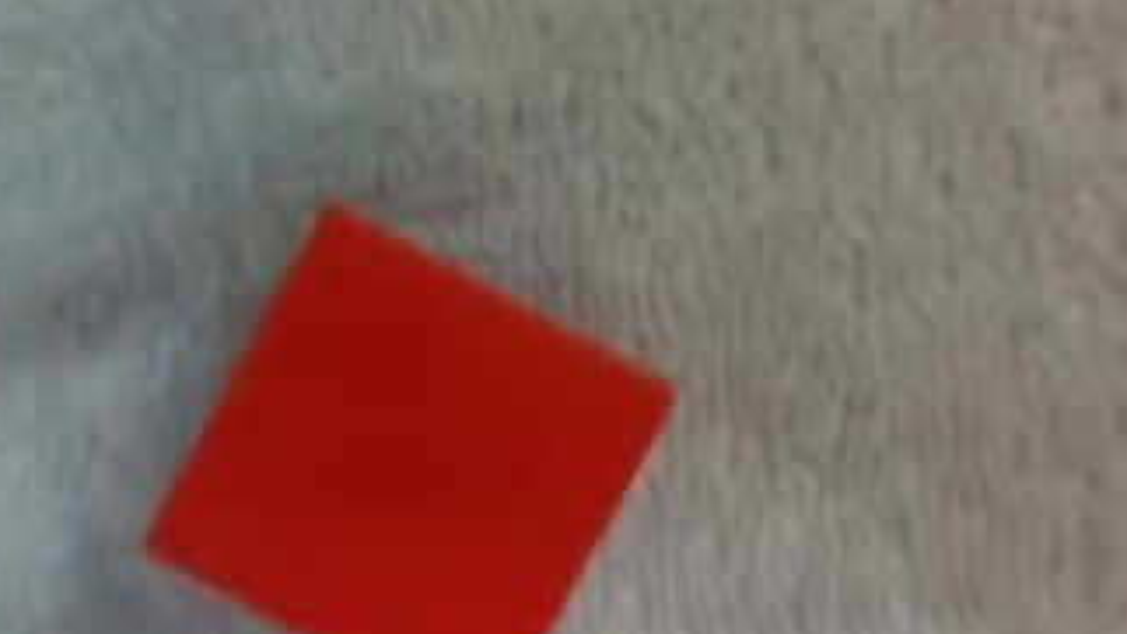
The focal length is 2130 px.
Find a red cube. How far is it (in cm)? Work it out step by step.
Pixel: (407, 478)
Endpoints: (236, 375), (581, 561)
Size in the image = √((581 − 236)² + (561 − 375)²) = 392 px
Physical size ≈ 3.7 cm
Distance from the camera = focal length × physical size ÷ size in the image = 2130 × 3.7 ÷ 392 = 20.1 cm
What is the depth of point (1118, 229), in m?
0.24
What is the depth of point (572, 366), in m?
0.20
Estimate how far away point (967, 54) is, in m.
0.24
